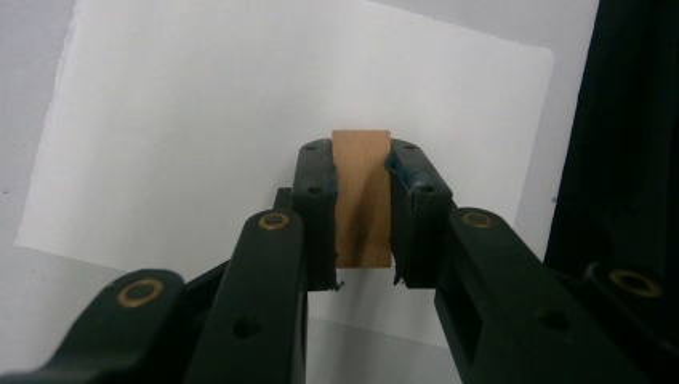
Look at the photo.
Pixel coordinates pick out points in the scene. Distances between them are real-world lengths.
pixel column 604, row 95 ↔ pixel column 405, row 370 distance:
0.113 metres
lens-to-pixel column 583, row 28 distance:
0.116 metres
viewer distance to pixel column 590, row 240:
0.115 metres
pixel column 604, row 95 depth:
0.116 metres
